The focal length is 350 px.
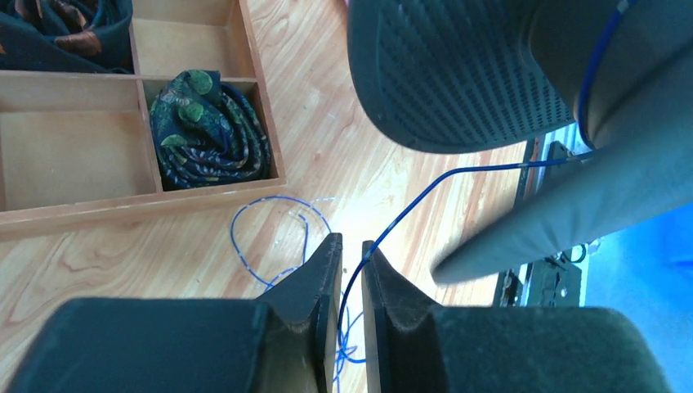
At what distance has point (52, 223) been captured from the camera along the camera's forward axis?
8.32 inches

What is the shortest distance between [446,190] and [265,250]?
228mm

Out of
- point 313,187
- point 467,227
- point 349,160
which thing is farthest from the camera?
point 467,227

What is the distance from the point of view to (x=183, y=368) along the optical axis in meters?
0.03

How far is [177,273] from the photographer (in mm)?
263

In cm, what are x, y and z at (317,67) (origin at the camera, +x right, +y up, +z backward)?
(-3.8, 14.1, -37.5)

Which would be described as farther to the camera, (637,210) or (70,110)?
(70,110)

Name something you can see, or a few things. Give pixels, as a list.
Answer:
- thin cable [425,193]

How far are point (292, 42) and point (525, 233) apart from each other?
34.5 centimetres

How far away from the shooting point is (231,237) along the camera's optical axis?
0.946 ft

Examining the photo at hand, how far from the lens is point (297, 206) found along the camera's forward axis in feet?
1.06

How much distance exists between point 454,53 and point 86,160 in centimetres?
26.6

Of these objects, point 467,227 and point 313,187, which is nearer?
point 313,187

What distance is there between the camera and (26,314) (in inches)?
8.58

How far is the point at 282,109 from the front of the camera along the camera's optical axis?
0.34 metres

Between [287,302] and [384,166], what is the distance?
315 millimetres

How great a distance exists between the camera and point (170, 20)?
304 mm

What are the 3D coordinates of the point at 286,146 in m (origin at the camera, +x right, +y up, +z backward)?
(-0.063, 0.050, -0.333)
